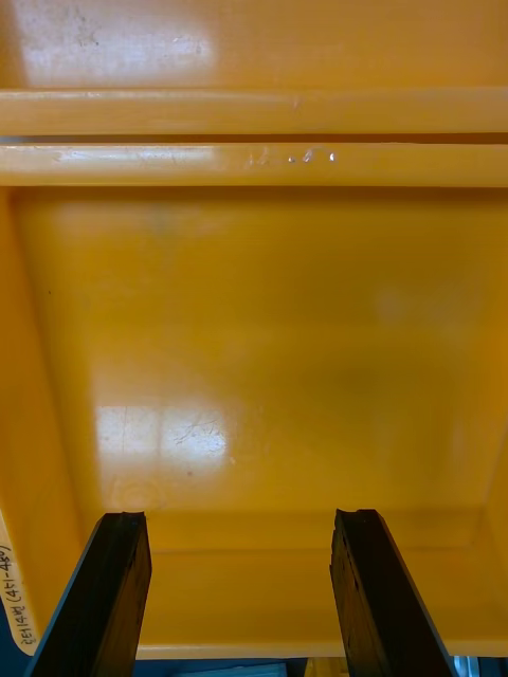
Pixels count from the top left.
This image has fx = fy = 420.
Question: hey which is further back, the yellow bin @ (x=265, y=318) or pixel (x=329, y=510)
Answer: I think pixel (x=329, y=510).

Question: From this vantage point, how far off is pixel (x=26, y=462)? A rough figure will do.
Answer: 0.24 m from the camera.

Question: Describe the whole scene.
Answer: A glossy yellow-orange container with raised edges fills most of the view and looks empty, with a similar one partly visible at the top. Two dark gripper fingers reach in from the bottom, and a pale label with handwriting is at the lower left. Light reflects off the shiny surface, which has some scuffs and marks.

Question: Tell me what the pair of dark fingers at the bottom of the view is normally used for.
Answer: They are normally used to grasp and hold objects.

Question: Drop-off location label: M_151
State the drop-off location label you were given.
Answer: M_151

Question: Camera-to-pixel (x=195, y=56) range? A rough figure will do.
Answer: Close to 0.19 m.

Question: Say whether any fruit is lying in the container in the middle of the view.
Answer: No, there is no fruit.

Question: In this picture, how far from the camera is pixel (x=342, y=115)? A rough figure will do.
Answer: Roughly 0.15 m.

